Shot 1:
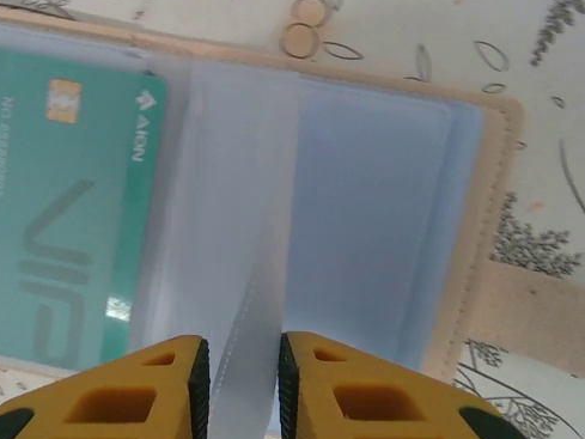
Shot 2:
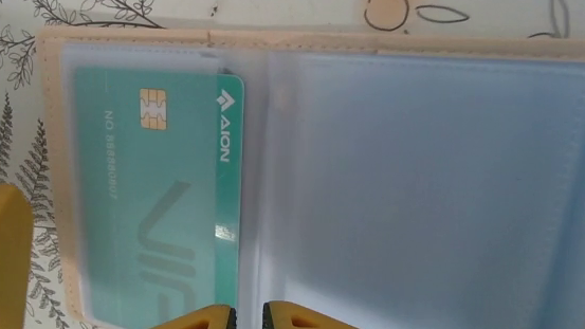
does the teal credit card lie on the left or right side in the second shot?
left
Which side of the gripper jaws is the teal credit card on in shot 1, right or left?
left
